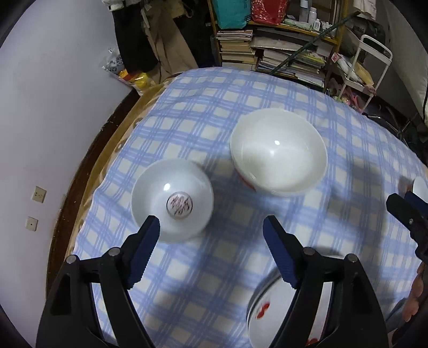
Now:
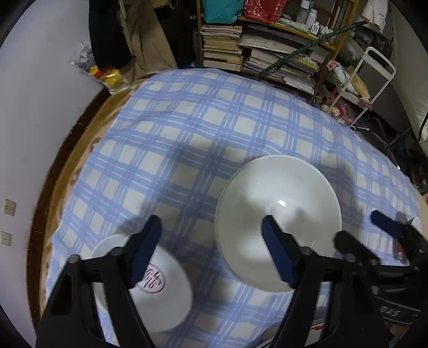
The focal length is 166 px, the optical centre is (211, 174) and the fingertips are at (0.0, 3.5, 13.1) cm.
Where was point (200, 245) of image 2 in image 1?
[222, 176]
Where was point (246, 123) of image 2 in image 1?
[254, 99]
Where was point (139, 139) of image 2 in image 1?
[175, 114]
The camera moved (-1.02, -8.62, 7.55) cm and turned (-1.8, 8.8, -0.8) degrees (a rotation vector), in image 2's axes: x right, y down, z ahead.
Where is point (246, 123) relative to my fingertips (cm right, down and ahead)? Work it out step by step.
Match in image 1: (254, 99)
Lens distortion: too large to triangulate
Depth: about 24.4 cm
Right of the camera: about 5.4 cm
Down from the camera: about -7.9 cm
From the fingertips = (right, down, depth) - fingertips = (5.4, -7.9, 24.4) - (0.0, 3.5, 13.1) = (5.4, -11.4, 11.3) cm
Is that point where the fingertips would close? no
